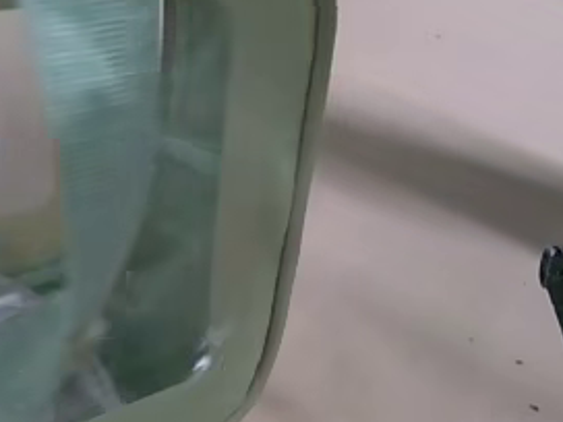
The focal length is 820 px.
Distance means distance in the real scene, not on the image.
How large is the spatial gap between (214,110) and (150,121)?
0.02 m

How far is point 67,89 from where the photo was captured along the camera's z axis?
0.448 feet

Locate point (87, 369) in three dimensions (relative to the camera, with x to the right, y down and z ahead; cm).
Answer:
(-4.7, 3.9, 19.5)

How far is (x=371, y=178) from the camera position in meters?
0.35

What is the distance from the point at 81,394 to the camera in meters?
0.19

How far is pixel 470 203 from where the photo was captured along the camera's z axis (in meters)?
0.35

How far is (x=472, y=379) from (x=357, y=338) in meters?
0.04

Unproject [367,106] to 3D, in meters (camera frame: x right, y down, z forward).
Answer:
(0.040, -0.050, 0.401)

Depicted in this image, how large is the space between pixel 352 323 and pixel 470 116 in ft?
0.56

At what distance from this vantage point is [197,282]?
0.19 metres

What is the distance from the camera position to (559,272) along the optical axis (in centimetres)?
10.5

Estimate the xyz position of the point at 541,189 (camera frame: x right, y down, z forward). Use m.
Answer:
(0.112, -0.009, 0.369)

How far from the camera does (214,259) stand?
190 mm

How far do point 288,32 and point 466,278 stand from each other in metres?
0.17

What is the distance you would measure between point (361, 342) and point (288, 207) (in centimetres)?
9.4

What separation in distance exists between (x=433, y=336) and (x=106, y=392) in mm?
125

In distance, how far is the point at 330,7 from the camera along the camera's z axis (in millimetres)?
171

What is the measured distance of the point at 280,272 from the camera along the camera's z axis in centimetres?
20.1
